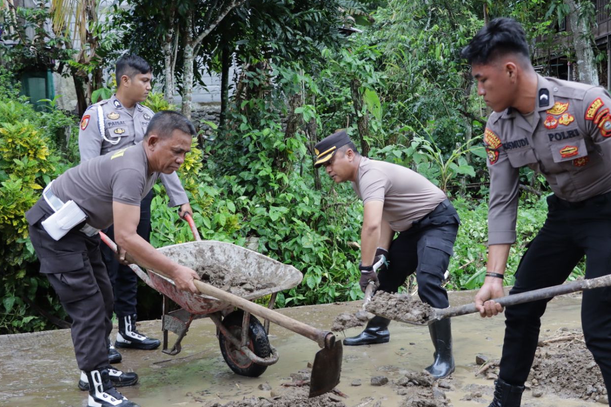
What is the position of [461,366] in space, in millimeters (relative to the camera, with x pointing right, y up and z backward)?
(1095, -1145, -4626)

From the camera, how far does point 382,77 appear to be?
10.5 meters

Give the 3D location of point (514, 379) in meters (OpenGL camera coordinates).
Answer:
(1.06, -0.89, -3.32)

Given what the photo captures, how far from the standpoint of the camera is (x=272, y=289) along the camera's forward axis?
421 centimetres

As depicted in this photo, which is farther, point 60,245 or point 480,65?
point 60,245

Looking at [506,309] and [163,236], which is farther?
[163,236]

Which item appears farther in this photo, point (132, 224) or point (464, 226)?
point (464, 226)

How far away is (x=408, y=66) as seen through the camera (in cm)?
1176

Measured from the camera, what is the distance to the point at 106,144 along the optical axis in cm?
490

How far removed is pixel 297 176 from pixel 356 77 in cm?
206

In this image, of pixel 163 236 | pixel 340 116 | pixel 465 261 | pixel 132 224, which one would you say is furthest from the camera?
pixel 340 116

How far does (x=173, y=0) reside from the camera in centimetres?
731

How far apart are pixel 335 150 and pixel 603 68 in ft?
67.5

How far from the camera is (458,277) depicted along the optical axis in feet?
25.2

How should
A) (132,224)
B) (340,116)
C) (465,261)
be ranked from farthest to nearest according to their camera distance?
(340,116)
(465,261)
(132,224)

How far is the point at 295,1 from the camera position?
867cm

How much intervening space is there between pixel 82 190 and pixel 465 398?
8.46 feet

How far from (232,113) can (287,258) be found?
215cm

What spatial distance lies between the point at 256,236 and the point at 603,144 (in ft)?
16.3

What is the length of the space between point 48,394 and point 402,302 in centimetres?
228

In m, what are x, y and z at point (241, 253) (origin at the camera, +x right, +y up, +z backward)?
(-0.44, -0.34, -4.64)

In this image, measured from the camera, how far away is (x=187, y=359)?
194 inches

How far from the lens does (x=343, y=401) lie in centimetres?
397
